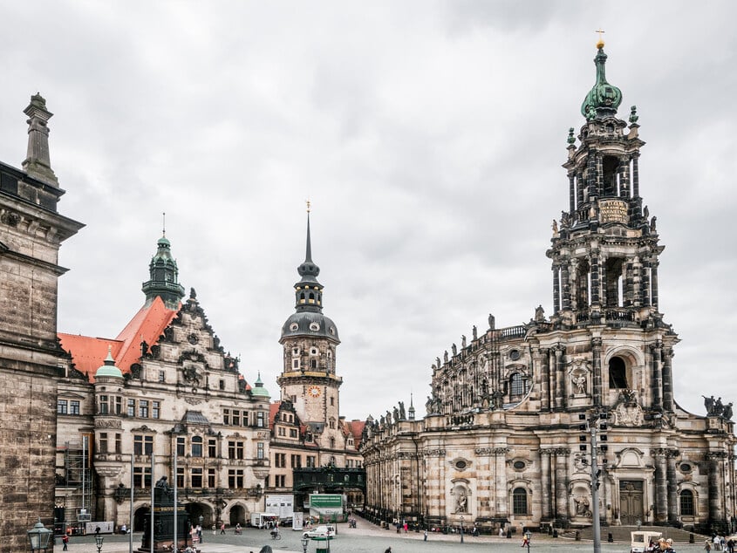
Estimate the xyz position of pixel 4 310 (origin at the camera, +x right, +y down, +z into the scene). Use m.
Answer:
(-9.19, 0.87, 20.98)

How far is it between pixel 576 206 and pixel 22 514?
59.1 metres

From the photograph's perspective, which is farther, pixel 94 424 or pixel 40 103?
pixel 94 424

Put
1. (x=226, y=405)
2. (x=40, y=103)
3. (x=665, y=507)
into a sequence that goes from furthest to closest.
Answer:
(x=226, y=405), (x=665, y=507), (x=40, y=103)

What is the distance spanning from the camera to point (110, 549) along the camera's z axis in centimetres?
4853

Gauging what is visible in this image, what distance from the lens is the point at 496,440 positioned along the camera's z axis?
64.1 metres

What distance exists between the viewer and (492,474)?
2507 inches

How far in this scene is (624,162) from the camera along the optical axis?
6953 centimetres

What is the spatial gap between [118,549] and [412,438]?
33.7 m

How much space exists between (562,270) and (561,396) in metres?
10.5

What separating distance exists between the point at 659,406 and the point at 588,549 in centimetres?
1597

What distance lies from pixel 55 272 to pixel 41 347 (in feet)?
6.93

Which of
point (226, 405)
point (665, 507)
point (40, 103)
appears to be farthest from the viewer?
point (226, 405)

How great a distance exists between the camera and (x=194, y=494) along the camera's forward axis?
7138 cm

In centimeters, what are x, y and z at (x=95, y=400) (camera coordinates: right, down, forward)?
(-2227, 1014, 6772)

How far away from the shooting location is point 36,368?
2158cm

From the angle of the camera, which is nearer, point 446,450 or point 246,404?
point 446,450

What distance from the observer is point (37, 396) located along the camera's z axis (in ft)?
71.0

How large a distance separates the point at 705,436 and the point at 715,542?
1240 cm

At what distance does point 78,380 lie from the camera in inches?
2639

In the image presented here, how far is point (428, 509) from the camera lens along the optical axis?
217 feet

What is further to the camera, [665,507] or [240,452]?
[240,452]

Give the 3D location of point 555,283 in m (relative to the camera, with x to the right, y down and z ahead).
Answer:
(15.71, 0.63, 69.68)
